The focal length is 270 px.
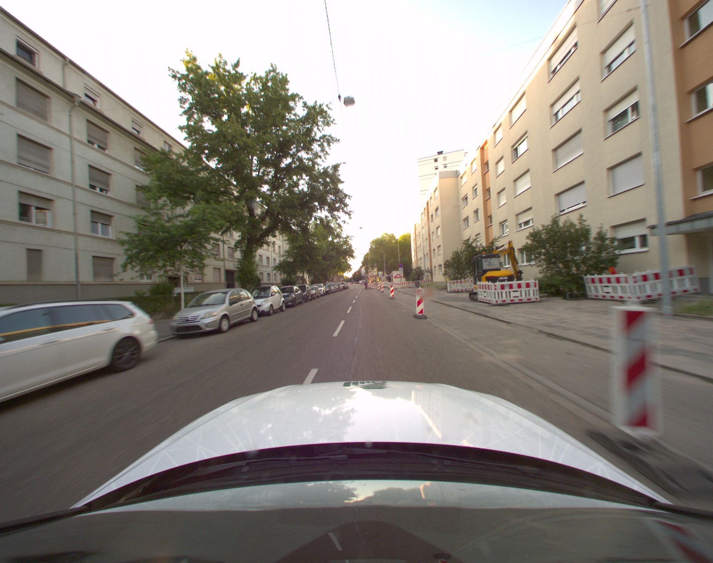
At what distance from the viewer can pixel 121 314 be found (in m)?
5.40

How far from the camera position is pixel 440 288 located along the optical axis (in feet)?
103

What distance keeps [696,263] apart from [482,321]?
8.20 meters

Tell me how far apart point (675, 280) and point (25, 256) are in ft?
99.0

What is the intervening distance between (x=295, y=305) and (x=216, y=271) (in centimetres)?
1958

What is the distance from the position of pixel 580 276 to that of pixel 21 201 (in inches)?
1120

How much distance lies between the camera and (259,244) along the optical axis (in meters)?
23.3

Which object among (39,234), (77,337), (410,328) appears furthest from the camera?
(39,234)

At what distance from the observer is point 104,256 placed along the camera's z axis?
18.4m

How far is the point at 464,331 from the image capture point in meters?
7.68

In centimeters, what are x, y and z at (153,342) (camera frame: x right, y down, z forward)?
(-460, 136, 590)

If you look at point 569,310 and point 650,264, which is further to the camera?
point 650,264

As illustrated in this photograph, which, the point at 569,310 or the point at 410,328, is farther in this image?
the point at 569,310

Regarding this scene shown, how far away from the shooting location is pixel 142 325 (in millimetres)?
5754

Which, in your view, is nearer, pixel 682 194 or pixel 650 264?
pixel 682 194

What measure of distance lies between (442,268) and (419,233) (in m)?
23.2

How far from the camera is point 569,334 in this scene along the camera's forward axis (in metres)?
6.20

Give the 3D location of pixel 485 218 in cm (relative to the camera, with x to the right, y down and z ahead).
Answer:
(1296, -639, 2793)

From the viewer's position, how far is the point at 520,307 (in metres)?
11.4

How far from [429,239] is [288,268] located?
24.6 meters

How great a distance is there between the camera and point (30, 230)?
14375 millimetres

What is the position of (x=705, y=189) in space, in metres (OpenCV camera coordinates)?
(12.55, -3.24, 9.72)

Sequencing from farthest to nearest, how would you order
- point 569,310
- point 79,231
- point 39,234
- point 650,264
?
point 79,231 → point 39,234 → point 650,264 → point 569,310
